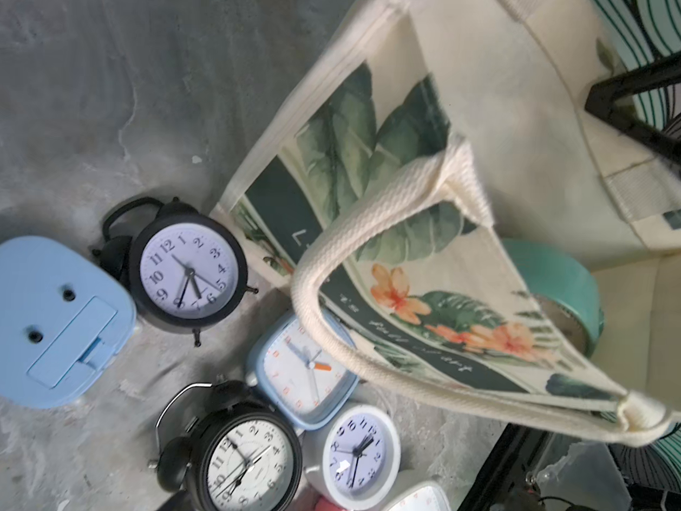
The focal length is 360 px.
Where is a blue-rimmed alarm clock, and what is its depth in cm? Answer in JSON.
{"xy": [304, 381], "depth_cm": 33.3}
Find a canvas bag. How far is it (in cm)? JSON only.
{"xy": [430, 144], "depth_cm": 13.4}
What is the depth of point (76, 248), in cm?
28.0
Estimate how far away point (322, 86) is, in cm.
16.2
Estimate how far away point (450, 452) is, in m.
0.448
